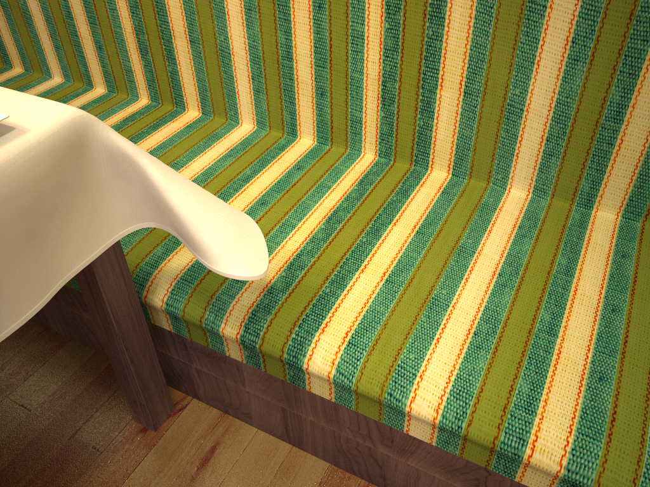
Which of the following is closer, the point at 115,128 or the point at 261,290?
the point at 261,290

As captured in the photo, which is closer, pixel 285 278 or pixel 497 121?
pixel 285 278

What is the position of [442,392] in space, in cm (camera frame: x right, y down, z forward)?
(19, 24, 92)

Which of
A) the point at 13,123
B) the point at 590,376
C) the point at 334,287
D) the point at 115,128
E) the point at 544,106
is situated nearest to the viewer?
the point at 13,123

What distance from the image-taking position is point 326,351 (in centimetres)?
99

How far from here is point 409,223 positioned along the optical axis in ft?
4.07

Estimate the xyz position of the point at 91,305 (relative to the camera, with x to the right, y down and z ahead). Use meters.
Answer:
(-0.42, 0.11, 1.02)

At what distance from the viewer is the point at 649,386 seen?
90 centimetres

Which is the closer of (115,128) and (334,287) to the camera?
(334,287)

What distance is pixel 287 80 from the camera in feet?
4.75

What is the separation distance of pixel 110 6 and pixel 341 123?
29.7 inches

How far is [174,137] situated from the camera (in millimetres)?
1563

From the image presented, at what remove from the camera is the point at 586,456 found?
2.73ft

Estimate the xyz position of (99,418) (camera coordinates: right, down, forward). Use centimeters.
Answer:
(-51, 40, 128)

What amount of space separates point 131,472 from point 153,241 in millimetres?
487

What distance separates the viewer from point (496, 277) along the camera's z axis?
1103 millimetres

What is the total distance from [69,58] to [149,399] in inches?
46.9

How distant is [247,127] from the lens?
5.24ft

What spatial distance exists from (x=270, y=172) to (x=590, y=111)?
73cm

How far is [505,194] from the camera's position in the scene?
132 cm

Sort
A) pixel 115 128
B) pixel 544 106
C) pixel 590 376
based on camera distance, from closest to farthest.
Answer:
pixel 590 376, pixel 544 106, pixel 115 128

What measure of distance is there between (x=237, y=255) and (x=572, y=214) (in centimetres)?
77

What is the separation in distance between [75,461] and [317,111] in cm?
99
